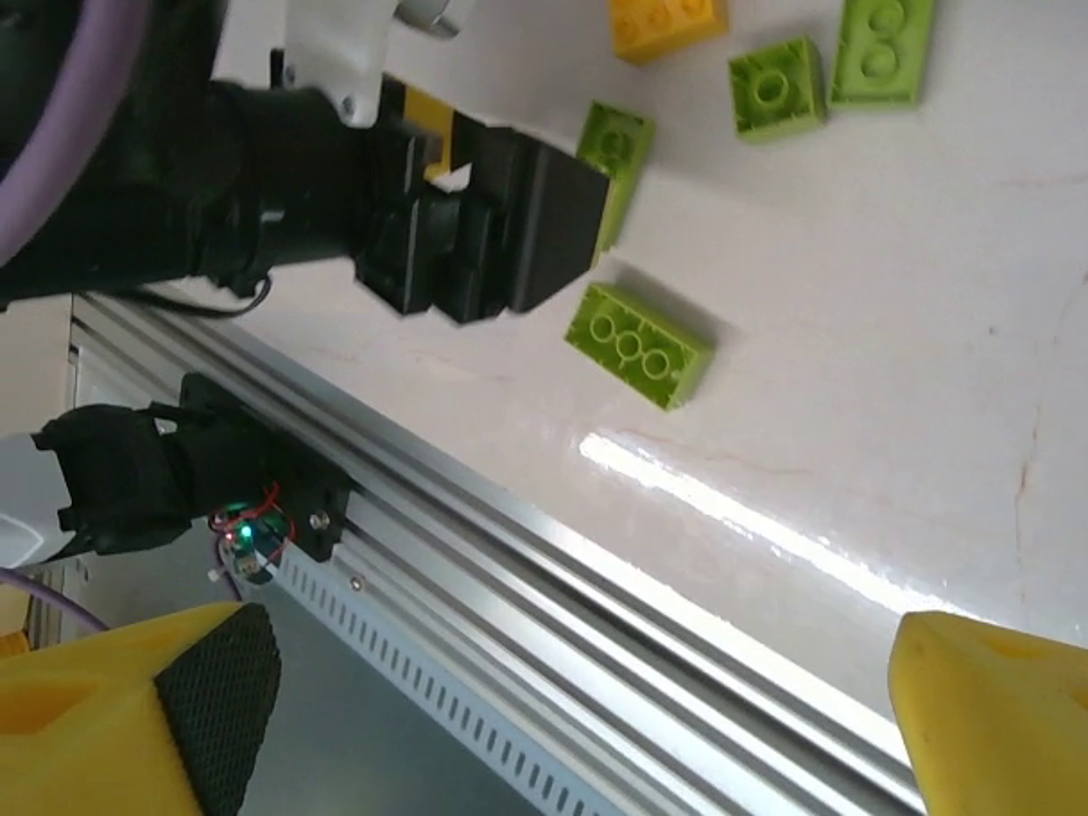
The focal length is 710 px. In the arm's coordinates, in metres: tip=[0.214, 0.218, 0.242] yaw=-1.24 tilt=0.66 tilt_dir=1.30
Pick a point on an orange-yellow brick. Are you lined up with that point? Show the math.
Orange-yellow brick: pixel (667, 4)
Where the gripper would land if it went straight down: (879, 417)
Offset right in the picture ~ -0.088 m
Offset up in the picture ~ 0.171 m
Picture right, in the arm's axes = (cos(yaw), sin(yaw)) = (cos(-1.24), sin(-1.24)) = (0.325, -0.946)
Picture up, in the arm's axes = (-sin(yaw), cos(yaw)) = (0.946, 0.325)
Move = offset right * picture right + offset up * picture up = -0.088 * (0.325, -0.946) + 0.171 * (0.946, 0.325) = (0.133, 0.139) m
Goal = tip + move = (0.214, 0.218) + (0.133, 0.139) = (0.347, 0.357) m
Distance to move = sqrt(0.133**2 + 0.139**2) = 0.192 m
Lined up (within 0.02 m)? 0.192 >= 0.02, so no
